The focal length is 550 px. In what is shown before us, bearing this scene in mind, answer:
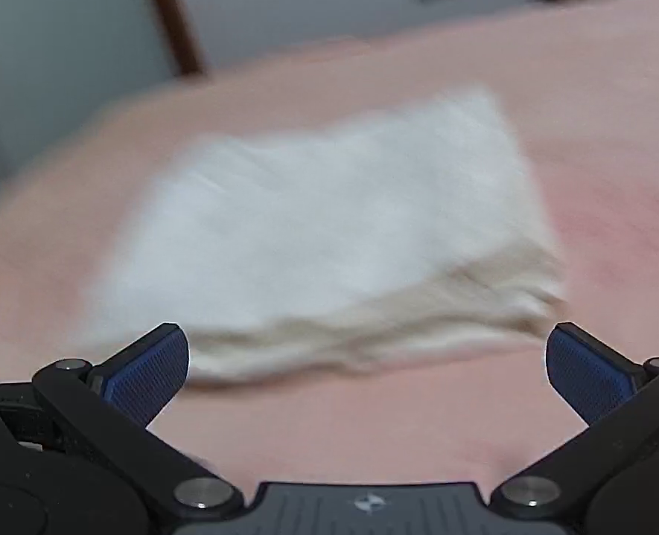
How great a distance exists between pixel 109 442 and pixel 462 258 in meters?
0.21

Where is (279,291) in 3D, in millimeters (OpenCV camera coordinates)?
(-27, 13, 300)

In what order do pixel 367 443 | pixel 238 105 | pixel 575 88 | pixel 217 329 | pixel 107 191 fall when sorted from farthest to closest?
pixel 238 105
pixel 107 191
pixel 575 88
pixel 217 329
pixel 367 443

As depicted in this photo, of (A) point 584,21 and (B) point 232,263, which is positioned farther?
(A) point 584,21

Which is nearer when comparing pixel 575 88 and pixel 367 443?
pixel 367 443

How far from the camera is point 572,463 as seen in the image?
63mm

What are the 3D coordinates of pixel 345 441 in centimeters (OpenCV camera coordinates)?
(0.6, 7.7, 23.8)

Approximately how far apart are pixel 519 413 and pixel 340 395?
0.274 feet

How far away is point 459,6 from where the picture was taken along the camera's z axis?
136.3 centimetres

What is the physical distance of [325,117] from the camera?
1.845 feet

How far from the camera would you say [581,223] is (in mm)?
305

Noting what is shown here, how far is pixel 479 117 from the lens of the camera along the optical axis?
0.35 m

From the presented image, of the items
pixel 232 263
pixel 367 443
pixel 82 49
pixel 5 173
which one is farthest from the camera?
pixel 82 49

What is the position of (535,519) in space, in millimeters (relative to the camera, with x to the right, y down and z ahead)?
(22, 29, 56)

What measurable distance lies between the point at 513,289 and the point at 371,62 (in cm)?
49.9

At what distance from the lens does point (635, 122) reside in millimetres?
373

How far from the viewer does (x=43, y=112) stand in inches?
45.48

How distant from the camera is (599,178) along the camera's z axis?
1.090ft

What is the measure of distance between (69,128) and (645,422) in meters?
1.40

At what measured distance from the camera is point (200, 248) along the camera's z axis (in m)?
0.36

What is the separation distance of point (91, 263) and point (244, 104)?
0.32 metres

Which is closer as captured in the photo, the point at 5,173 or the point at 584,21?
the point at 584,21
